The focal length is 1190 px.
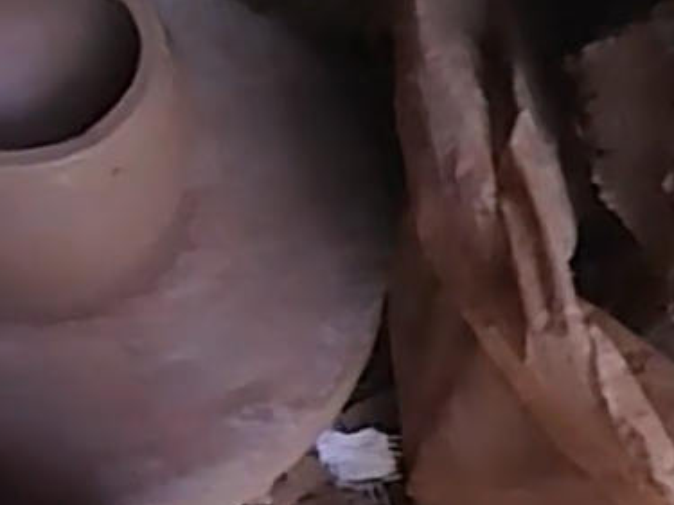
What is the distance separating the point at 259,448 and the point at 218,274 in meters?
0.10

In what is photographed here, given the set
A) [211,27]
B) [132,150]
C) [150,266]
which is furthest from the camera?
[211,27]

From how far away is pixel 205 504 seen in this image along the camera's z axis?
0.54 metres

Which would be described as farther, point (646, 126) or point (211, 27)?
point (211, 27)

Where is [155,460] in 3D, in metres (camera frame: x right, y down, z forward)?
(-0.082, 0.094, 0.532)

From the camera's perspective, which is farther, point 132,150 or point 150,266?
point 150,266

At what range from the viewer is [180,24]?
0.66 meters

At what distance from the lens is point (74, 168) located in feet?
1.60

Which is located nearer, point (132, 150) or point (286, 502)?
point (132, 150)

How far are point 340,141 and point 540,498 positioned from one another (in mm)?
220

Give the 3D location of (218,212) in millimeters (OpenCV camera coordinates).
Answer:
(-61, -20, 613)

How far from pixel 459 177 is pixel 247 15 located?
29.1 cm

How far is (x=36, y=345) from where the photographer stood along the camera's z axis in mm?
554

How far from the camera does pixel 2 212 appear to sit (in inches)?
19.74

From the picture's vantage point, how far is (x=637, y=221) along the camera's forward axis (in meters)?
0.41

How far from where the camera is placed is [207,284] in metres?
0.59

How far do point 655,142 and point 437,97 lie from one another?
9.3 cm

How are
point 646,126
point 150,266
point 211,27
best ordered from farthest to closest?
point 211,27 → point 150,266 → point 646,126

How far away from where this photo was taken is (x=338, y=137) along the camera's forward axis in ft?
2.13

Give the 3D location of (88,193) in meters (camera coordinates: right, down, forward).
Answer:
(-0.104, -0.025, 0.498)

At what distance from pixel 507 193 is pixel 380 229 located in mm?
201

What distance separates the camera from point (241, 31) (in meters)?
0.68
